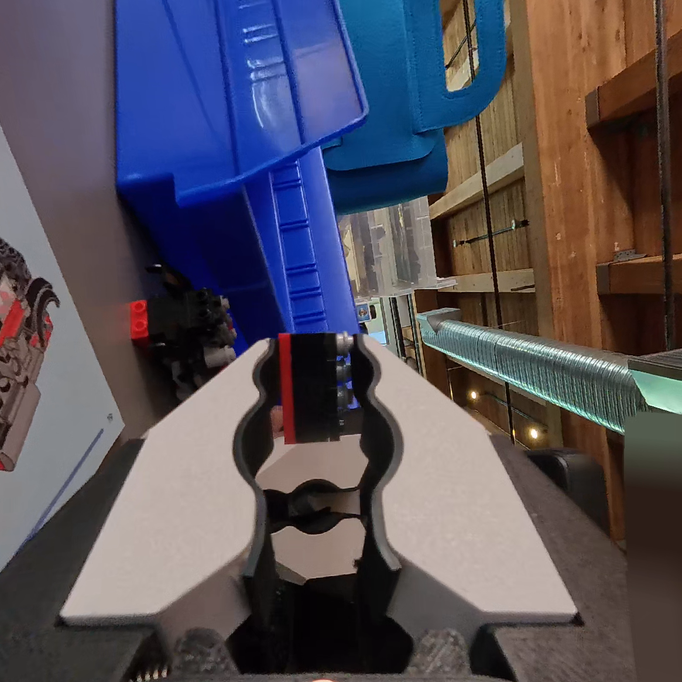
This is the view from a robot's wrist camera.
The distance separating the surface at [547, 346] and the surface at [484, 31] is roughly 3441 mm.
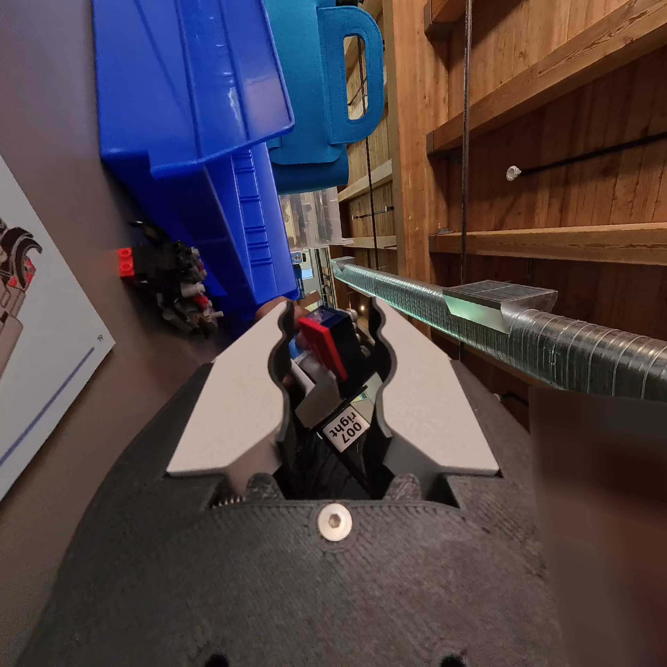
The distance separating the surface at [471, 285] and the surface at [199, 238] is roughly 2757 mm.
